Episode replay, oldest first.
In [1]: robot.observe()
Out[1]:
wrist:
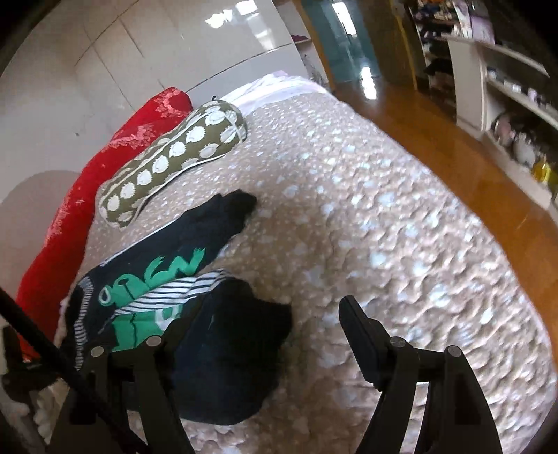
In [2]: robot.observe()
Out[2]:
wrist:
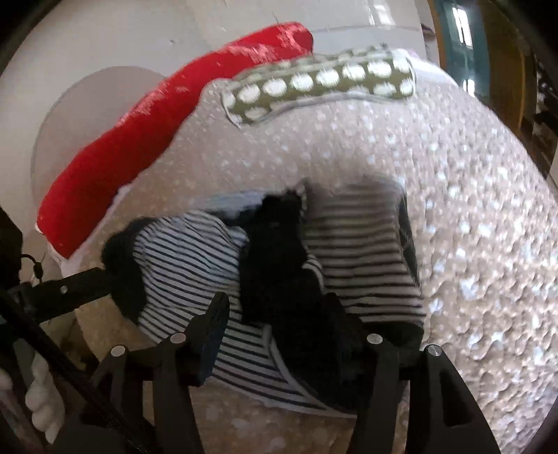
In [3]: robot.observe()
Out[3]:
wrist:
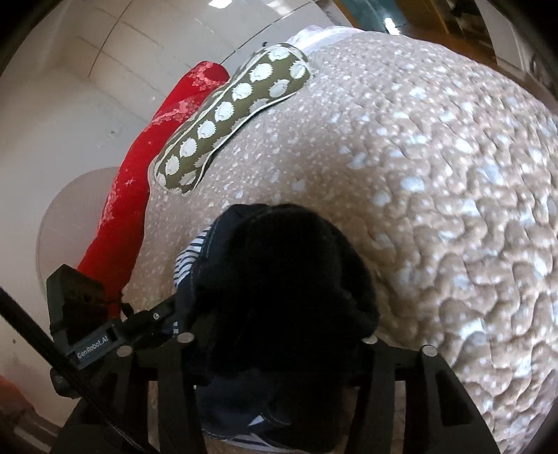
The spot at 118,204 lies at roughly 53.0 centimetres from the camera.
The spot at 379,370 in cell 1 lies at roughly 6.1 centimetres from the camera.
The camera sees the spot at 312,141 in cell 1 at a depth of 27.1 centimetres.
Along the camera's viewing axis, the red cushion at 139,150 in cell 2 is 46.0 centimetres out.
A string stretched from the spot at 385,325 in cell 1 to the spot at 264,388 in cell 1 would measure 9.2 centimetres.
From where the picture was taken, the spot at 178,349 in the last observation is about 7.0 centimetres away.
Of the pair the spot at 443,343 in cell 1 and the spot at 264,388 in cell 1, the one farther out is the spot at 264,388 in cell 1.
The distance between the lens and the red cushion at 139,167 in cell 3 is 58.5 centimetres.
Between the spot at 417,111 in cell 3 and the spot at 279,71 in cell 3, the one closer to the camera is the spot at 417,111 in cell 3.
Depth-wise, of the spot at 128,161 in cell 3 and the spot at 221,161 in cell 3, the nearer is the spot at 221,161 in cell 3.
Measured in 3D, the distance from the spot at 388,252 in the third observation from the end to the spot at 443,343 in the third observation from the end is 8.2 centimetres.
